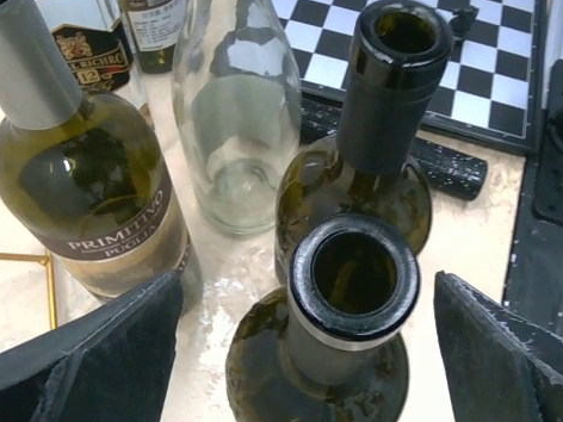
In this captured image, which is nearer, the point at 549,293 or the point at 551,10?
the point at 549,293

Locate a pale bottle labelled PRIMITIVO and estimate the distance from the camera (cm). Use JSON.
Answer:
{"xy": [90, 198], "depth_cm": 23.1}

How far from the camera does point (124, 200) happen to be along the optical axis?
0.24m

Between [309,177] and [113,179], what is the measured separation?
0.285ft

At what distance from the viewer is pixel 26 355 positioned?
0.09 meters

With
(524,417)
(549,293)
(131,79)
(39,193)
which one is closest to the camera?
(524,417)

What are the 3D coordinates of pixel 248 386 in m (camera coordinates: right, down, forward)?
(-0.012, 0.066, 0.195)

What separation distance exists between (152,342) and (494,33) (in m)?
0.52

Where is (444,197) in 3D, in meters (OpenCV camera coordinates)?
(0.147, -0.012, 0.450)

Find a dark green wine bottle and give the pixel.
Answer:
(322, 389)

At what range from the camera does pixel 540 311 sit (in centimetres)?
39.9

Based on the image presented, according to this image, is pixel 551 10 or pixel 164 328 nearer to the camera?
pixel 164 328

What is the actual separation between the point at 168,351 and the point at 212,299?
0.27 meters

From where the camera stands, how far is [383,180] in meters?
0.19

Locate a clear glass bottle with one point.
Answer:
[240,90]

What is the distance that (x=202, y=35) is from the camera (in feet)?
0.87

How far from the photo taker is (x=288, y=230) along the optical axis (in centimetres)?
23.0

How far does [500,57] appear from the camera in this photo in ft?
1.65

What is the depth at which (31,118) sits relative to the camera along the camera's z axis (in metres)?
0.20

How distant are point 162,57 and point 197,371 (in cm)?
28.5
